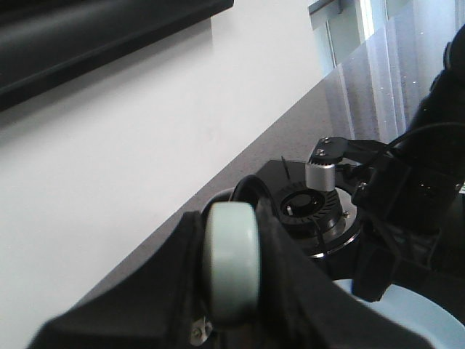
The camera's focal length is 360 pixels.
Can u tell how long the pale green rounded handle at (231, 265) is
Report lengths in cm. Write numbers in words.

three centimetres

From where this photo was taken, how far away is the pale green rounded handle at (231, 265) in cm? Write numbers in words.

nine centimetres

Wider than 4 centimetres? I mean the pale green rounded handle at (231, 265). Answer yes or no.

no

